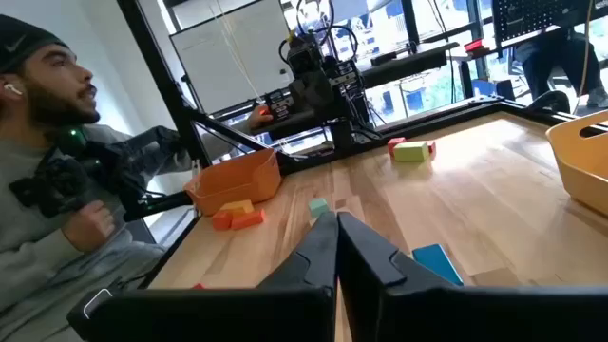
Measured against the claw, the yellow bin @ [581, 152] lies right.
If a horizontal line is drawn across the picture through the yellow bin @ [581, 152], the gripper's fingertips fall below it.
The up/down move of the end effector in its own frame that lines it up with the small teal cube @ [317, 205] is 16.9 cm down.
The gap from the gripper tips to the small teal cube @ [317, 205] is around 38.8 cm.
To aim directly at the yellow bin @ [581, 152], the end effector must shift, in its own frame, down.
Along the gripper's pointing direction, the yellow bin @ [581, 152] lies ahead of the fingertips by 24.6 cm.
